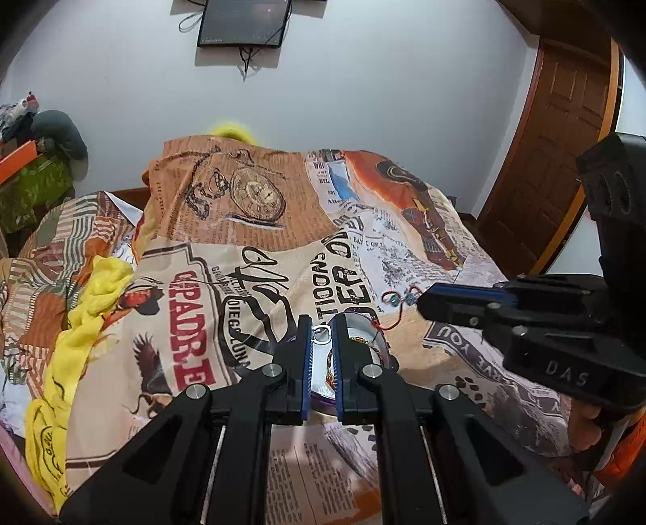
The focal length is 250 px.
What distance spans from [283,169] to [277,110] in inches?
28.07

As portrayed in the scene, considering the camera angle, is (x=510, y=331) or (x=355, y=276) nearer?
(x=510, y=331)

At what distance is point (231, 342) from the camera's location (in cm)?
21.8

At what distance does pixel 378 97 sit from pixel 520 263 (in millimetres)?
1584

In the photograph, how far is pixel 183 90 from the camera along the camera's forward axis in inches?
33.58

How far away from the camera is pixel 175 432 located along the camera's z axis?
4.8 cm

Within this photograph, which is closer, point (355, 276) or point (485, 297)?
point (485, 297)

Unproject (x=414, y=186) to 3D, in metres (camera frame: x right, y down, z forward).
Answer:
(0.247, -0.201, 0.630)

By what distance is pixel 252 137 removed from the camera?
114.8cm

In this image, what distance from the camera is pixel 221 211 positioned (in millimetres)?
407

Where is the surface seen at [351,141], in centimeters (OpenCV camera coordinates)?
(15.9, -68.6, 131.4)

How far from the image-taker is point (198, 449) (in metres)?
0.04

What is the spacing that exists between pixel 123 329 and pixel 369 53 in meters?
1.47

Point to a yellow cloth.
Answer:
[76,318]

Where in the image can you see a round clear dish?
(321, 370)

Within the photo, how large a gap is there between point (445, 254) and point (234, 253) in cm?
39.3

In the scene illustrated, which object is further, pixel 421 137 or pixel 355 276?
pixel 421 137

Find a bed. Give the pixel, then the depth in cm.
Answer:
(464, 347), 21.9 cm

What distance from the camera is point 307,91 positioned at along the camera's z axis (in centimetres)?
105.7

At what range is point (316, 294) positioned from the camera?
0.29m
